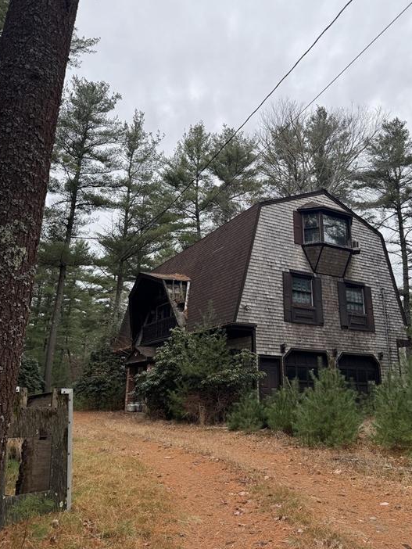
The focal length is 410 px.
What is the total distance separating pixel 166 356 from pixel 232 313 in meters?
2.53

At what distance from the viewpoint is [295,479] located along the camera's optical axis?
5.58 metres

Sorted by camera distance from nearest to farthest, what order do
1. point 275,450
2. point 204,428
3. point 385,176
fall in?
point 275,450
point 204,428
point 385,176

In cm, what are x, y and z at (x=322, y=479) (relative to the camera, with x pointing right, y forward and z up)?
(160, 561, -281)

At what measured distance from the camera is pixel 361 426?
8295 mm

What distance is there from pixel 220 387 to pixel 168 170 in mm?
19697

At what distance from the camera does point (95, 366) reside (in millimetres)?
19915

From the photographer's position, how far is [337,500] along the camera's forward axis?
464cm

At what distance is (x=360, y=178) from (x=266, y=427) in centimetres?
1947

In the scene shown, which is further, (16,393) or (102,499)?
(102,499)

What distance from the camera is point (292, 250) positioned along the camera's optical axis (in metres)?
15.4

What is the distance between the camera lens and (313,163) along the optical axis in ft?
81.2

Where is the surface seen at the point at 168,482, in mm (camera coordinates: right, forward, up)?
(-477, 5233, -2654)

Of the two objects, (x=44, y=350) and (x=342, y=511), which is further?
(x=44, y=350)

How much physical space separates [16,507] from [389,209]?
25751 millimetres

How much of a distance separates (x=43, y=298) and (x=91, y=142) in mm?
15133

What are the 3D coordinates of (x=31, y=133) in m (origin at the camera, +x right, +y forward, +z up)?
(-1.37, 3.24, 1.11)

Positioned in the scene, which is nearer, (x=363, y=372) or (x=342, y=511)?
(x=342, y=511)

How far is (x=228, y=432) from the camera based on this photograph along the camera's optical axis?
10.2 metres

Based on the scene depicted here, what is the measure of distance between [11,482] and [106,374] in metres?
15.5

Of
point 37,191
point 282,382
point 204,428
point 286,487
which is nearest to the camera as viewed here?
point 37,191

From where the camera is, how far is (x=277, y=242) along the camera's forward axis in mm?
15148

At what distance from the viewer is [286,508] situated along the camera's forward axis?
4.15 meters
